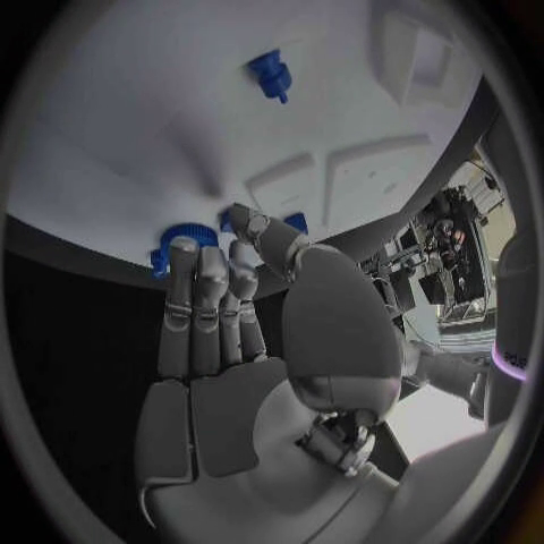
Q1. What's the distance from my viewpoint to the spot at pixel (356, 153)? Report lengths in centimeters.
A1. 9.5 centimeters

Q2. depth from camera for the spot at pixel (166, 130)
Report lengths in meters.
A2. 0.057 meters

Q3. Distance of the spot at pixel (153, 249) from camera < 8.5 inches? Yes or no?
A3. yes

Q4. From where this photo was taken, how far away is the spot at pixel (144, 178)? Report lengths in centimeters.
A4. 7.4 centimeters

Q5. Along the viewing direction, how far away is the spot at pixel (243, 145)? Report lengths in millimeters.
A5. 82 millimeters

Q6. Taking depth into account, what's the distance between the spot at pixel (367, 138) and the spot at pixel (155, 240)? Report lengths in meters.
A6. 0.208 meters

